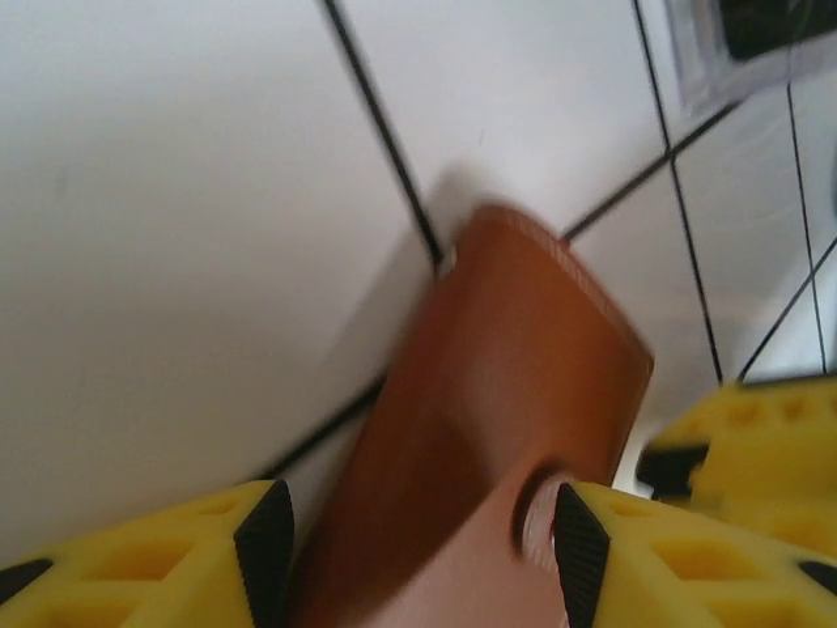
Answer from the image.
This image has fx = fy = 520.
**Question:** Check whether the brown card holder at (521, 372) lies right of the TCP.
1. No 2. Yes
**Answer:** 2

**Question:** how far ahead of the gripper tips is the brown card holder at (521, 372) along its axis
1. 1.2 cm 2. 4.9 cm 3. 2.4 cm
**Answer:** 3

